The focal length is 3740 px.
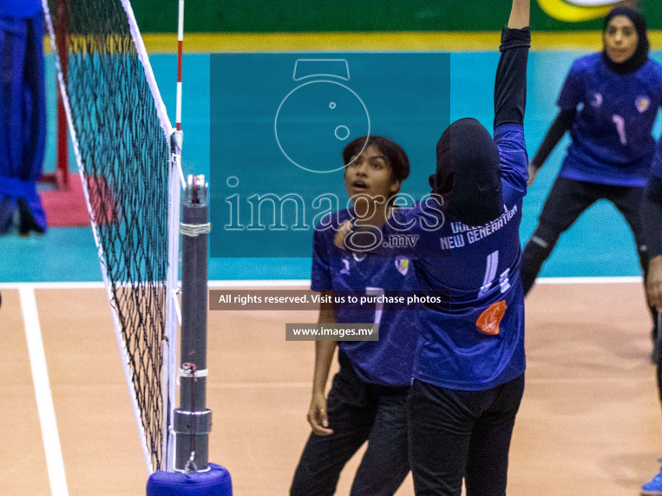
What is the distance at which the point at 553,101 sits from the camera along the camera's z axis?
116 feet

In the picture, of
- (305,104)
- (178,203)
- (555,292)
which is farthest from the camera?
(305,104)

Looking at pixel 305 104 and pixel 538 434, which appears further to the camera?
pixel 305 104

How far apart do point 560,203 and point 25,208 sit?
20.5 feet

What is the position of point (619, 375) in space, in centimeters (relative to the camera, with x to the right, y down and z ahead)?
(169, 75, 2193)

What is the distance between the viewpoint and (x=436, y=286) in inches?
519

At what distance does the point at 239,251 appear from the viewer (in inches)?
1083

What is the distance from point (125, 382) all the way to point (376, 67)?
18222 mm

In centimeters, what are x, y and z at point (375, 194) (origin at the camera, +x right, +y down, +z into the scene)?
(16, -20, 1390)

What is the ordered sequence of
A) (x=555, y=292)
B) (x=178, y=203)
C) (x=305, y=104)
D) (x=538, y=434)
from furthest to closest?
(x=305, y=104)
(x=555, y=292)
(x=538, y=434)
(x=178, y=203)

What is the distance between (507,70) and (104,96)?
8881 mm

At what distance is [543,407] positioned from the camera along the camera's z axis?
68.7 feet

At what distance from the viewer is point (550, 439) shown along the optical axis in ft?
65.4

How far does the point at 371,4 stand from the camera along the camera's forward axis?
41.0 metres

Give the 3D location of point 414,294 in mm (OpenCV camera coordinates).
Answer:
(304, 170, 13683)

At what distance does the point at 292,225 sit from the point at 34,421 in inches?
400

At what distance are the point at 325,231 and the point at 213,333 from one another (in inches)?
362

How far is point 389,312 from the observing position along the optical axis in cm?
1425

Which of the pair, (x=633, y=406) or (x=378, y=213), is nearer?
(x=378, y=213)

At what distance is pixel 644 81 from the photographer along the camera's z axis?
71.5 feet

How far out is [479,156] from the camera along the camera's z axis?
12.7m

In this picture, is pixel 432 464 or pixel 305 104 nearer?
pixel 432 464

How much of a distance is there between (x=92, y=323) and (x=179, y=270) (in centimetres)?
700
